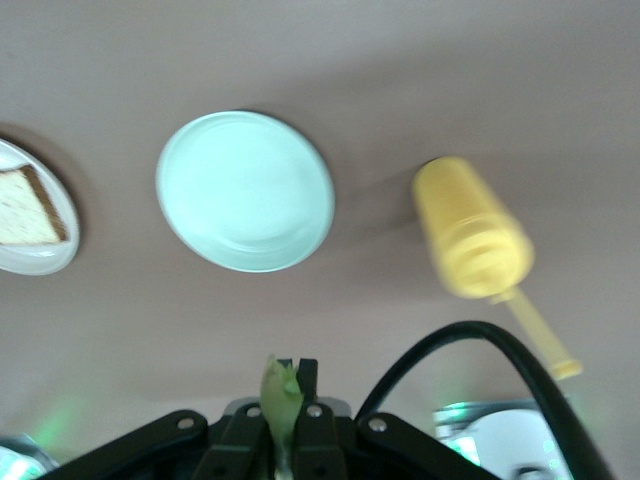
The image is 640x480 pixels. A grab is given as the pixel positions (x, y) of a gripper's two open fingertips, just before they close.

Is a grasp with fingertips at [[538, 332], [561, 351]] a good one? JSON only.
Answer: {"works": true}

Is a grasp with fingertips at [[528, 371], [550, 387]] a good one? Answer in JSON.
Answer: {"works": false, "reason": "misses"}

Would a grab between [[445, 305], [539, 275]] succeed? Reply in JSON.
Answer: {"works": false, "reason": "slips"}

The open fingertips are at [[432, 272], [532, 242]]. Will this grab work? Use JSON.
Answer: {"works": true}

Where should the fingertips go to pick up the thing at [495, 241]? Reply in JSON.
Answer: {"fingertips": [[427, 267], [530, 225]]}

